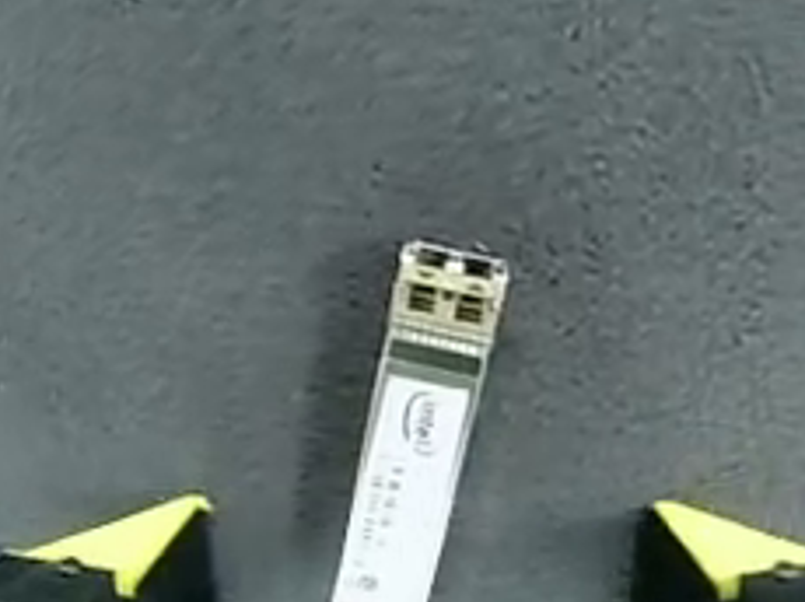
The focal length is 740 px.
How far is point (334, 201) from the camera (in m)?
0.100
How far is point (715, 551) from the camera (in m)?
0.081
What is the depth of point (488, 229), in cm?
9.9
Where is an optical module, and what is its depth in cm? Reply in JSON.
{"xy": [421, 442], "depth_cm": 9.4}
